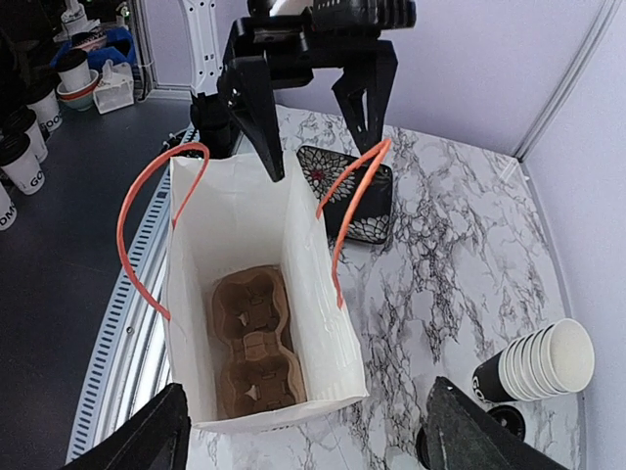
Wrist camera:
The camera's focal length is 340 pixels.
pixel (x=250, y=114) camera range = 19.3 centimetres
camera range to pixel (x=352, y=258) = 55.0 centimetres
pixel (x=220, y=446) to pixel (x=352, y=258) dist = 35.0 centimetres
pixel (x=93, y=18) camera range = 100.0 centimetres
point-to-point distance pixel (x=250, y=114)–pixel (x=69, y=278) = 47.8 centimetres
closest between pixel (x=69, y=278) and pixel (x=220, y=446) = pixel (x=220, y=446)
